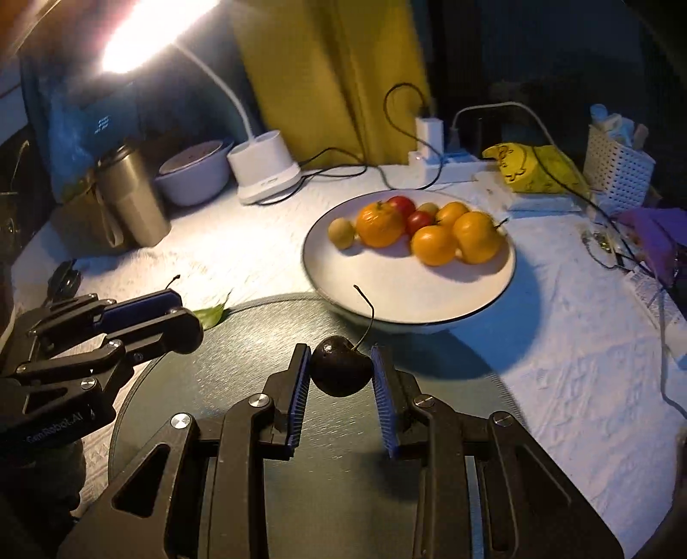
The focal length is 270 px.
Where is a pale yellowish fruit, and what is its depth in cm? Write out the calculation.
Location: (341, 232)
Opposite edges: (331, 222), (352, 243)
Apparent size = sqrt((352 - 331)^2 + (243 - 222)^2) = 30 px
True size: about 2.7 cm
Depth = focal length * true size / apparent size = 270 * 2.7 / 30 = 24.3 cm
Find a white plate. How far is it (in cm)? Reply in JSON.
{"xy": [387, 297], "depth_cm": 20.2}
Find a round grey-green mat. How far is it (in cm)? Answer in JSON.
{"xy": [340, 473], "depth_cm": 12.2}
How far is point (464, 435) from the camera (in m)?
0.062
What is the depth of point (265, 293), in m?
0.232
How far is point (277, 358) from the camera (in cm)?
18.3
